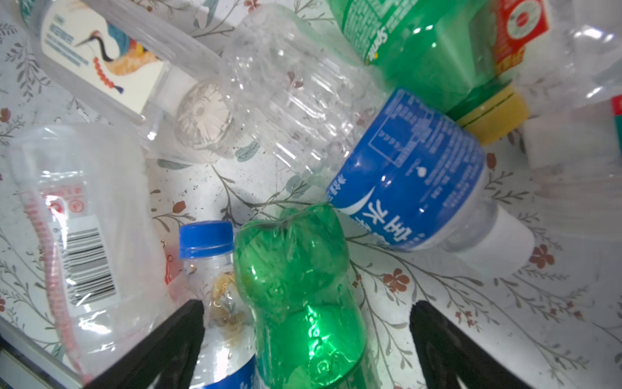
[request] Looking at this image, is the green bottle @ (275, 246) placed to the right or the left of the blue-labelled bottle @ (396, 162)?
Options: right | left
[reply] left
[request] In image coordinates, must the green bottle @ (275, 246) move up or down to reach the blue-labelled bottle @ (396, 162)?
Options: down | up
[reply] up
